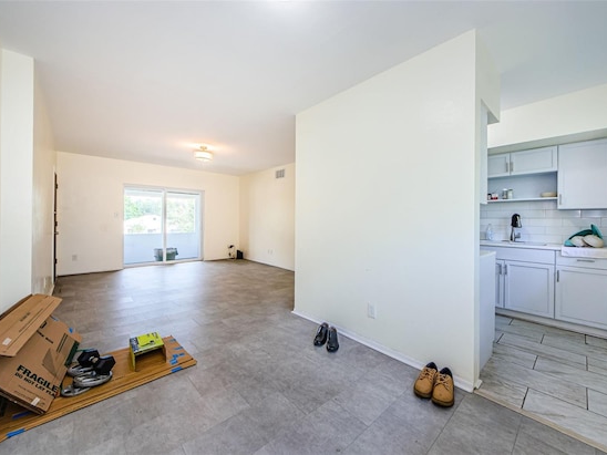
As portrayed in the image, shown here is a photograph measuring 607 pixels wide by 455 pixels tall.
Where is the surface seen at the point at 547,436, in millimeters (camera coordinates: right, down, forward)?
(1350, 1153, 1372)

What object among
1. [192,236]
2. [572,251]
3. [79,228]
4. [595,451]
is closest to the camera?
[595,451]

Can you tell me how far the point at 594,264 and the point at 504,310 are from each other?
1.05 meters

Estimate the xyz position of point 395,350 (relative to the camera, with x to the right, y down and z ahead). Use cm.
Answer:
(81, 107, 226)

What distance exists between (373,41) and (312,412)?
8.56 ft

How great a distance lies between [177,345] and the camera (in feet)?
8.24

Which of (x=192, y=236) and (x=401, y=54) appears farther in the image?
(x=192, y=236)

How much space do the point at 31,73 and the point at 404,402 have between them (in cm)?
389

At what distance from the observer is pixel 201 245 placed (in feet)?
25.2

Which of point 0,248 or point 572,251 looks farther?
point 572,251

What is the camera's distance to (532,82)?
94.3 inches

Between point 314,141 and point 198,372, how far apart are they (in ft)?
8.32

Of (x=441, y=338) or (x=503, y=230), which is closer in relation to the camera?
(x=441, y=338)

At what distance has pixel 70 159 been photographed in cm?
587

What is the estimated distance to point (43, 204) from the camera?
3.36m

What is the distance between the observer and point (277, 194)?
22.4 ft

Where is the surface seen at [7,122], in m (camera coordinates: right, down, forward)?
(-2.36, -0.84, 2.29)

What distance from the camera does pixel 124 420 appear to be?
1.63 metres

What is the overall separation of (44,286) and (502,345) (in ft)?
17.4

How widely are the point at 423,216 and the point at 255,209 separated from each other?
6.08m

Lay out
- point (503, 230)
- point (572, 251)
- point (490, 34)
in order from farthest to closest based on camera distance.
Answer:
point (503, 230), point (572, 251), point (490, 34)

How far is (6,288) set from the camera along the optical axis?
7.40 ft

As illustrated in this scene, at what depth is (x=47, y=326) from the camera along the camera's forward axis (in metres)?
2.09
